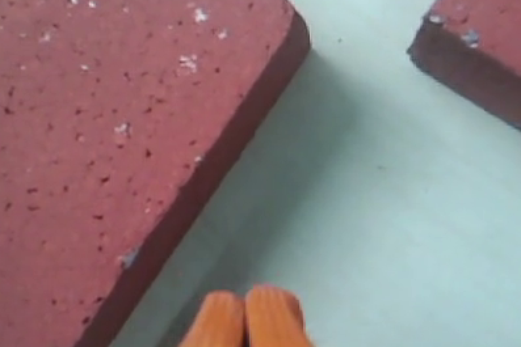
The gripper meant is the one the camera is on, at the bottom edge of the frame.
Prompt: How far is the fingertip position from the brick @ (x=59, y=64)?
Response: 9 centimeters.

